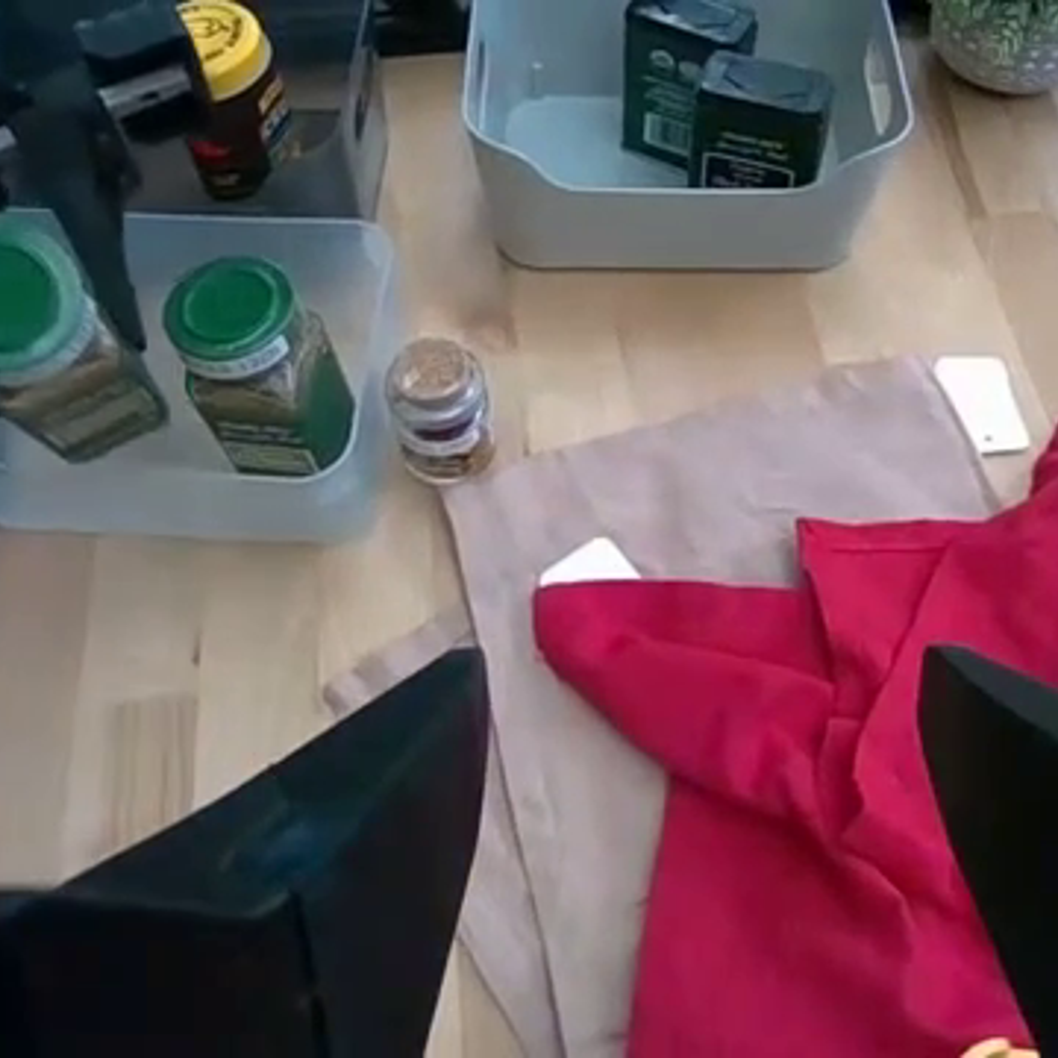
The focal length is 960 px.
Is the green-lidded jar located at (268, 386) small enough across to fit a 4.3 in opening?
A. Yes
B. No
A
